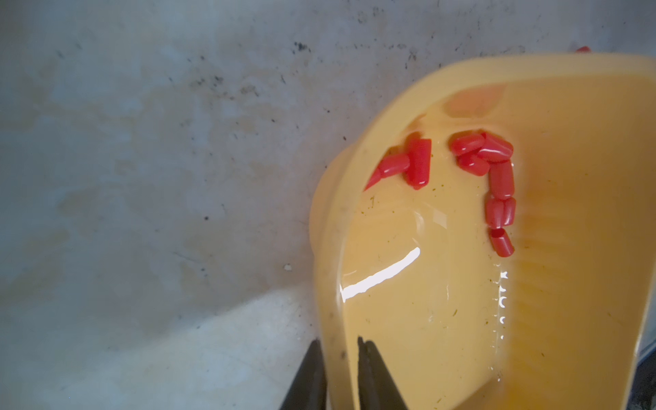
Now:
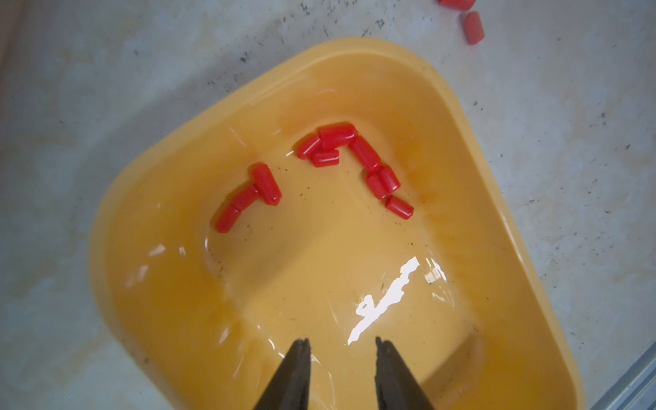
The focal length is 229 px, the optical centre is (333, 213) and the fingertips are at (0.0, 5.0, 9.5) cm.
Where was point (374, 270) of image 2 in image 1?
[452, 295]
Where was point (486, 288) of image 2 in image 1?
[548, 344]
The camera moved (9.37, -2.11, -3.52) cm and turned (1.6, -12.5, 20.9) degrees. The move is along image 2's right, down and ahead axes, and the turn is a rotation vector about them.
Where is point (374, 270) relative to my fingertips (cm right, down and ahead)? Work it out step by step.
In image 1: (452, 295)
Lens distortion: small
Corrected for the turn = (452, 295) rotated by (-1.6, 12.5, -20.9) degrees = (554, 250)
Shift in x = 554 - 374 = 180 px
Pixels from centre = 554 - 333 = 221 px
Depth = (focal length · move right - pixels from centre · move ahead) / shift = (229 · 9.37 - 221 · (-3.52)) / 180 = (2145.73 - (-777.92)) / 180 = 2923.65 / 180 = 16.2 cm
Right of the camera ≈ 2.9 cm
Down from the camera ≈ 3.8 cm
From the fingertips = (right, down, depth) - fingertips = (2.9, 3.8, 16.2) - (0.0, 5.0, 9.5) = (2.9, -1.2, 6.7) cm
Between the fingers? no
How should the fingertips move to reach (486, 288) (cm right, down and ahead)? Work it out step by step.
In image 1: (548, 344)
Lens distortion: small
Corrected for the turn = (548, 344) rotated by (-1.6, 12.5, -20.9) degrees = (725, 271)
Shift in x = 725 - 486 = 239 px
Pixels from centre = 725 - 333 = 392 px
Depth = (focal length · move right - pixels from centre · move ahead) / shift = (229 · 9.37 - 392 · (-3.52)) / 239 = (2145.73 - (-1379.84)) / 239 = 3525.57 / 239 = 14.8 cm
Right of the camera ≈ 9.9 cm
Down from the camera ≈ 4.5 cm
From the fingertips = (right, down, depth) - fingertips = (9.9, 4.5, 14.8) - (0.0, 5.0, 9.5) = (9.9, -0.5, 5.3) cm
Between the fingers? no
